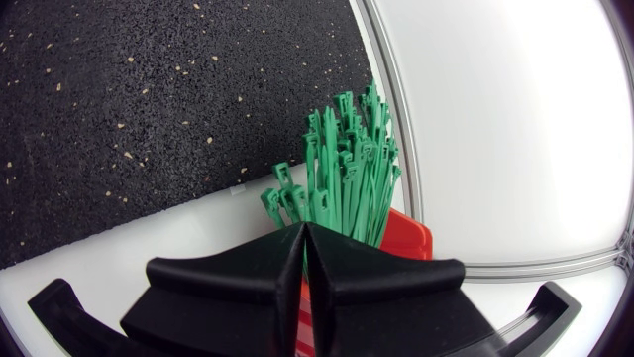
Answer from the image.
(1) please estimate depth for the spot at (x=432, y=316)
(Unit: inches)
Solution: Approximately 1.2in.
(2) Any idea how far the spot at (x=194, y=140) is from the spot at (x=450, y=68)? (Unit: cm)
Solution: 50.2cm or so.
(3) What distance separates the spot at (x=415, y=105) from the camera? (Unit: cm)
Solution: The camera is 46.7cm from the spot at (x=415, y=105).
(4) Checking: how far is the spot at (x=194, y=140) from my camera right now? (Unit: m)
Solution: I'd estimate 0.150m.
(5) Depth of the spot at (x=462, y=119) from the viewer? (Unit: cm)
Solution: That's 40.1cm.
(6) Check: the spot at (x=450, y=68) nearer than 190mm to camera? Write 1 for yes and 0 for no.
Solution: 0
